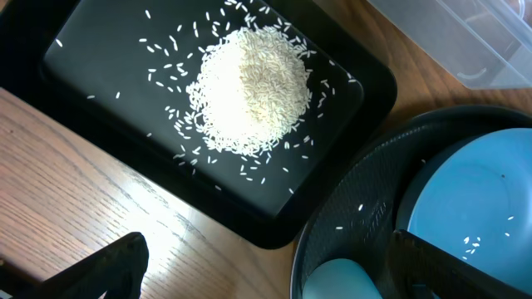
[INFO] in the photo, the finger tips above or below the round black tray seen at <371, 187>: Below.
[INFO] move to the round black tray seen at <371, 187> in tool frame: Right: 10.7 cm / down: 8.4 cm / forward: 16.1 cm.
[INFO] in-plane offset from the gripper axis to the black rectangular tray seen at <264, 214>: Left: 0.3 cm / down: 10.2 cm.
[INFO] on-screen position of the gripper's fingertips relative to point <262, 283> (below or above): Above.
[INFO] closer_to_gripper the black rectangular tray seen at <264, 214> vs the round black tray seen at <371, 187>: The black rectangular tray.
